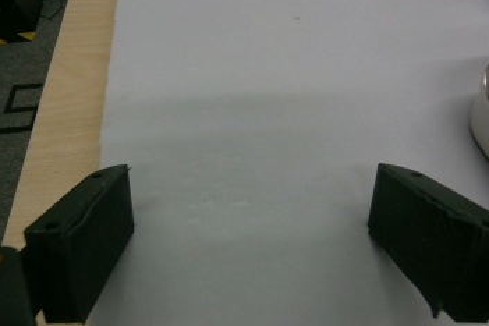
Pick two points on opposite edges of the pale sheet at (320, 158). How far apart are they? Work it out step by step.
Actual size ≈ 14.6 cm
Opposite edges: (102, 158), (485, 158)
Size in the image = 485 − 102 = 383 px
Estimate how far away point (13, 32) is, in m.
1.13
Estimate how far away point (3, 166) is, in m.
0.85
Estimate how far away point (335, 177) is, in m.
0.10
